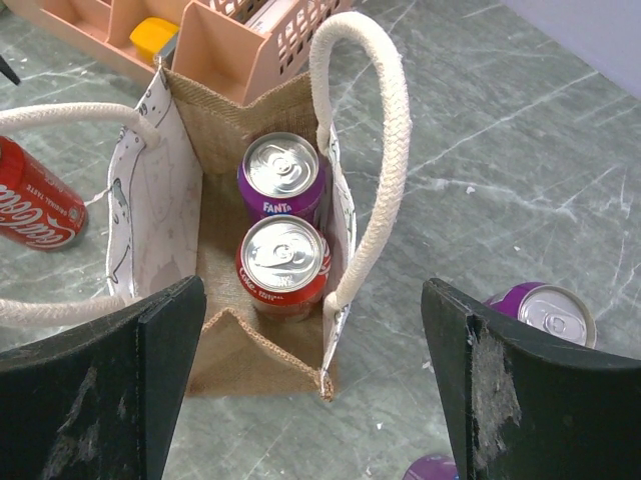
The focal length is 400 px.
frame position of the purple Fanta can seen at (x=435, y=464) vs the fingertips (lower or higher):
lower
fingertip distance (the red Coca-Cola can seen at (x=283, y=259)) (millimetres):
112
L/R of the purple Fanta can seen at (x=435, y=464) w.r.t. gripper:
right
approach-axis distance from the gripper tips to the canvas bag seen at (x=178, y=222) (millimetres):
142
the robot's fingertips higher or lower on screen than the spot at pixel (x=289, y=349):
higher
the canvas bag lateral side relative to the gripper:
left
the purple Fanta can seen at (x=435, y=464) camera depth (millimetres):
299
